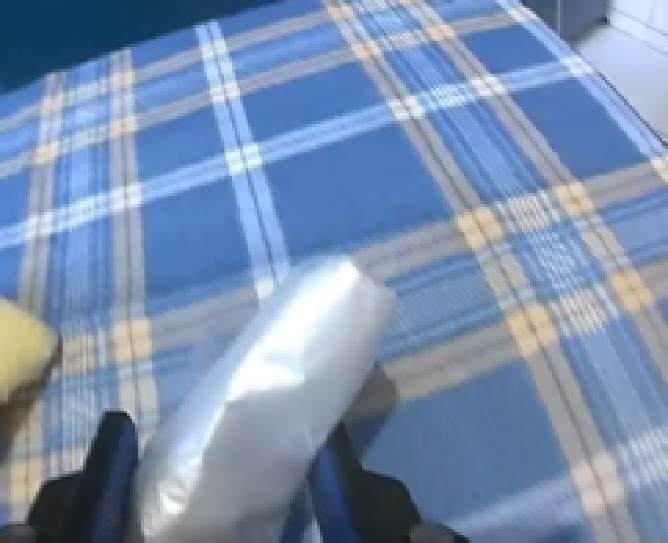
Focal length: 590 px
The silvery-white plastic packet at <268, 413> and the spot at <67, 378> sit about 100 mm from each other.
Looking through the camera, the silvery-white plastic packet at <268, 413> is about 97 mm away.
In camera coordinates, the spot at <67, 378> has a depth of 166 mm.
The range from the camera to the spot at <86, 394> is 163 mm.
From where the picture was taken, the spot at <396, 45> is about 253 mm away.
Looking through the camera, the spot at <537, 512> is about 131 mm away.
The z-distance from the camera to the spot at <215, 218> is 200 mm.
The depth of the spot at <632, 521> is 125 mm.
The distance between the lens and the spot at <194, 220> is 200 mm.
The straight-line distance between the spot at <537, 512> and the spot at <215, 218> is 140 mm.
